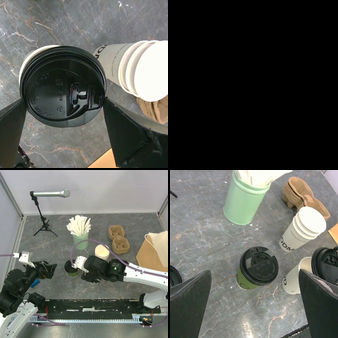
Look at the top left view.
Edge to edge, the black lid at (63, 91) spans 8 cm.
